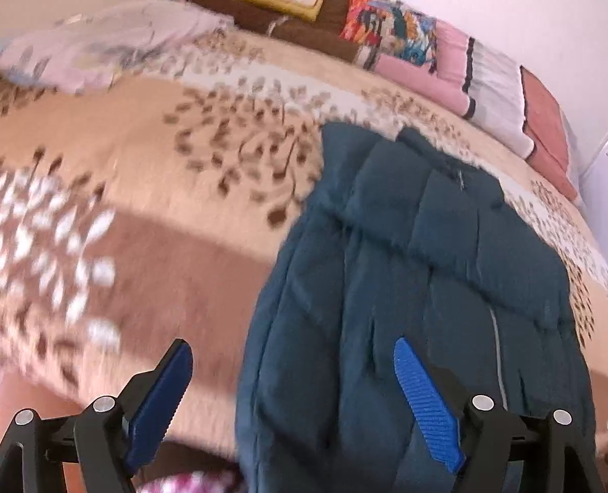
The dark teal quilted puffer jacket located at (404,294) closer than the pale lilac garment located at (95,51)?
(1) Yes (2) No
(1)
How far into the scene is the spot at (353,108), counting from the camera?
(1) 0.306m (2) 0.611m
(2)
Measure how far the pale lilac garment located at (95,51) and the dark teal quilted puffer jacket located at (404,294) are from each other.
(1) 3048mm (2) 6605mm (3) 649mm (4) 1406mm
(3)
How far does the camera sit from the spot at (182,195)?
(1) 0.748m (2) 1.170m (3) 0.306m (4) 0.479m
(3)
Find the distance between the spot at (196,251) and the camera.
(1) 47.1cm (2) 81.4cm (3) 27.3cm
(3)
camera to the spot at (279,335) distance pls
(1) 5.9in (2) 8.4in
(2)
